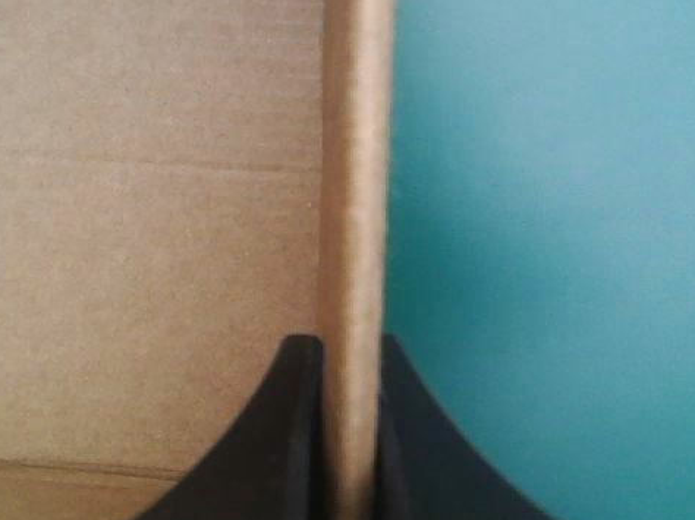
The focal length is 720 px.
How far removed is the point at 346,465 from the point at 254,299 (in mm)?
103

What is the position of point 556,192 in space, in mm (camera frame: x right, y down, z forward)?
(51, -16, 177)

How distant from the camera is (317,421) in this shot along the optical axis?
0.099 meters

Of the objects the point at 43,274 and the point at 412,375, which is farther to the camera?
the point at 43,274

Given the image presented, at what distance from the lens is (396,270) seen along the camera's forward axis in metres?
0.182

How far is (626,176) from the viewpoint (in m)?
0.175

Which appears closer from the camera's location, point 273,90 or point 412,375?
point 412,375

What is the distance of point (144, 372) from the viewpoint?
19.0cm

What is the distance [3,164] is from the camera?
18.0 cm

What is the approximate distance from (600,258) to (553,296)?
0.048 feet

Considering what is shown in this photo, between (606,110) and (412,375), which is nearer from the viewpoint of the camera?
(412,375)

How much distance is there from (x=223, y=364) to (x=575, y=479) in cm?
9.4

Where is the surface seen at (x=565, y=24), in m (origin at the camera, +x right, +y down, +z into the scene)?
(0.051, -0.056, 0.168)

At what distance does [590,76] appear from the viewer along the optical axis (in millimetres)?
171

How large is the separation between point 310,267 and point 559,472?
0.082m

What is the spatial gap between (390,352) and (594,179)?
89 mm

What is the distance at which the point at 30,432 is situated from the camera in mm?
195

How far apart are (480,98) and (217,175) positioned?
0.067 meters

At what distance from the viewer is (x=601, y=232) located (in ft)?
0.584

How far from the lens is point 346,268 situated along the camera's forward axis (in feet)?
0.267

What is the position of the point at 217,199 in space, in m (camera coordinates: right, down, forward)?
(-0.032, -0.015, 0.180)
